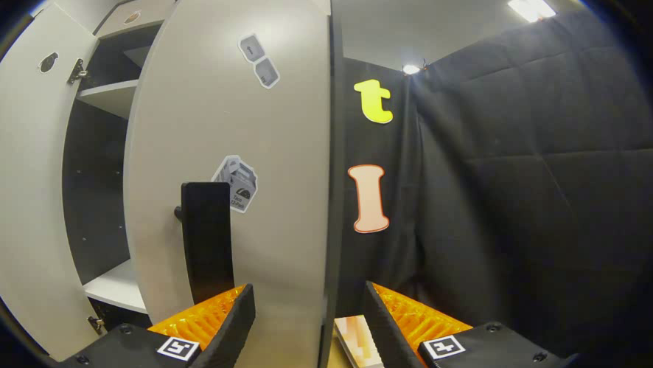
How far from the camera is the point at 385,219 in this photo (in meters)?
0.963

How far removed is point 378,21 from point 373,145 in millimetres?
1146

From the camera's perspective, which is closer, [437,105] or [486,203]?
[486,203]

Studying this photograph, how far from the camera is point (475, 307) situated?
654mm

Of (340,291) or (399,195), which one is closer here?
(340,291)

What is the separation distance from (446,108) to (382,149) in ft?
1.241

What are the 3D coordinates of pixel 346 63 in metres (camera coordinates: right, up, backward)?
(0.113, 0.697, -1.047)

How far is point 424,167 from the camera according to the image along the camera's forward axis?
1.021 meters

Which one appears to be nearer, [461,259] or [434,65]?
[461,259]

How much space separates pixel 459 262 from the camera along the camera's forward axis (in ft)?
2.570

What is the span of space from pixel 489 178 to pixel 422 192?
13.47 inches

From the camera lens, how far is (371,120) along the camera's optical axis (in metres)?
1.022

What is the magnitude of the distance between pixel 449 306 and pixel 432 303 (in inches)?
3.73

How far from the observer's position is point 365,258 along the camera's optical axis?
906mm

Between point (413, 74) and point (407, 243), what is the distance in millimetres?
1002

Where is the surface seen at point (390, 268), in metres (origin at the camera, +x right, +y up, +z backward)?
(0.297, -0.425, -0.960)

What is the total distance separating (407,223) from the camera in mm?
1010

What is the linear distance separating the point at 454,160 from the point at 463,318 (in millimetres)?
756

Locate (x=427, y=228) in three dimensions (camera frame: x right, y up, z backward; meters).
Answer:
(0.451, -0.218, -0.944)

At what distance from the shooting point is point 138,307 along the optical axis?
0.817 feet

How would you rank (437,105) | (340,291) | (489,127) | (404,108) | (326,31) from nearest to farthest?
(326,31), (489,127), (340,291), (437,105), (404,108)

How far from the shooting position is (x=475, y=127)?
762 mm

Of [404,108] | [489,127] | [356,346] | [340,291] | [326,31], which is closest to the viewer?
[326,31]
